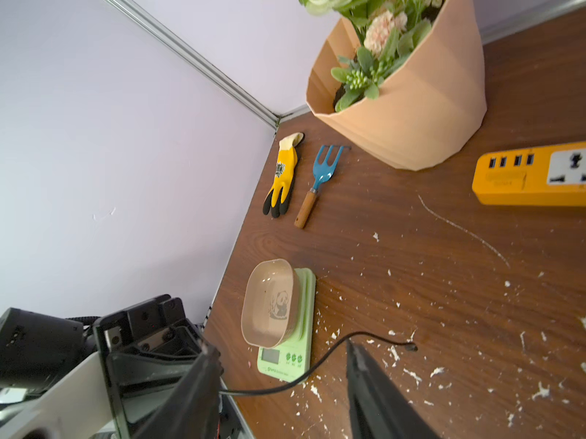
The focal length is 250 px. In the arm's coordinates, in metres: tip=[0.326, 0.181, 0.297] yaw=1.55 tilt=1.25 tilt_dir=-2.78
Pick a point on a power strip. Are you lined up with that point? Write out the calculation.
Power strip: at (564, 174)
Spot straight below the gripper: (488, 391)
Gap right in the image: about 0.135 m
Gap up in the image: about 0.159 m
Image right, in the arm's axes = (cos(yaw), sin(yaw)) = (cos(1.55), sin(1.55)) = (0.021, 1.000)
Image up, in the arm's axes = (-sin(yaw), cos(yaw)) = (-1.000, 0.021)
Move = gap right * image right + gap up * image up = 0.135 * (0.021, 1.000) + 0.159 * (-1.000, 0.021) = (-0.156, 0.138) m
New position = tip + move = (0.326, 0.181) + (-0.156, 0.138) = (0.170, 0.319) m
Distance to move = sqrt((-0.156)^2 + 0.138^2) = 0.208 m
Lined up (within 0.02 m)? 0.208 >= 0.02, so no
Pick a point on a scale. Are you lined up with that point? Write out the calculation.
Scale: at (284, 361)
Spot straight below the gripper: (488, 391)
Gap right in the image: about -0.280 m
Gap up in the image: about 0.049 m
Image right, in the arm's axes = (cos(yaw), sin(yaw)) = (cos(1.55), sin(1.55)) = (0.021, 1.000)
Image up, in the arm's axes = (-sin(yaw), cos(yaw)) = (-1.000, 0.021)
Move = gap right * image right + gap up * image up = -0.280 * (0.021, 1.000) + 0.049 * (-1.000, 0.021) = (-0.055, -0.279) m
New position = tip + move = (0.326, 0.181) + (-0.055, -0.279) = (0.271, -0.098) m
Distance to move = sqrt((-0.055)^2 + (-0.279)^2) = 0.284 m
Lined up (within 0.02 m)? 0.284 >= 0.02, so no
